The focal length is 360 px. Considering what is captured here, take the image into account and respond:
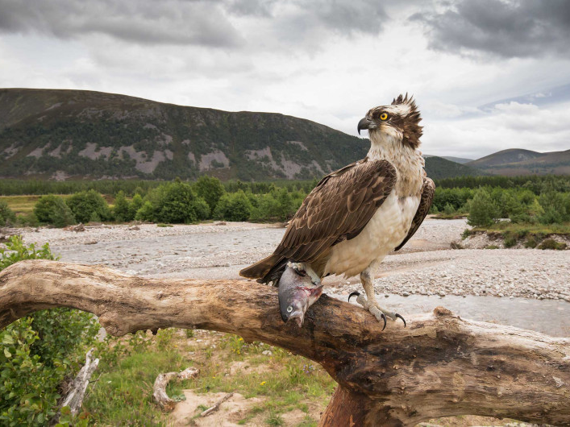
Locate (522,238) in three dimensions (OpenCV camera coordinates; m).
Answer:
(16.71, 1.79, 24.59)

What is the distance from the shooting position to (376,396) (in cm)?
266

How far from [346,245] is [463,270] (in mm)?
15988

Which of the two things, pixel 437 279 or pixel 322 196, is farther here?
pixel 437 279

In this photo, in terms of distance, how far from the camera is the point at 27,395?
11.4 ft

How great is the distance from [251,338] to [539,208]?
1287 inches

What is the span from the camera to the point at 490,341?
2.59 meters

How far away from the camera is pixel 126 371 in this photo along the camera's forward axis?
5948mm

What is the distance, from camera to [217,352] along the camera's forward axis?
720 centimetres

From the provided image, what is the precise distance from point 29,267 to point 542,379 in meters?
4.27

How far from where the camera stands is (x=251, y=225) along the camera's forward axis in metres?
42.3

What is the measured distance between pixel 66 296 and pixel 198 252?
21.3m

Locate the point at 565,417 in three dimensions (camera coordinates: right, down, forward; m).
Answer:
(1.98, 1.44, 2.45)

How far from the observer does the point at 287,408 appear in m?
4.99

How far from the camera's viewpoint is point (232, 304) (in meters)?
2.81

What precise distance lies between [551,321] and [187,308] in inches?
453

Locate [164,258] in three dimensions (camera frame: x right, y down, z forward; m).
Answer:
(-7.18, 2.68, 21.68)

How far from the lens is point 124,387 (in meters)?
5.36

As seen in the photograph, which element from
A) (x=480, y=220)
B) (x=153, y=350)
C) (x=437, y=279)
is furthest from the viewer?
(x=480, y=220)

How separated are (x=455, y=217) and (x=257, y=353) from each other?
43.6 meters

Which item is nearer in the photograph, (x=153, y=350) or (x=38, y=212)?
(x=153, y=350)

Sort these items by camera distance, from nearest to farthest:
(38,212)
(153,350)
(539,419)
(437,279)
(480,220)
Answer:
(539,419), (153,350), (437,279), (480,220), (38,212)

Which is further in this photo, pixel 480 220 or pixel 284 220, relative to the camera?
pixel 284 220
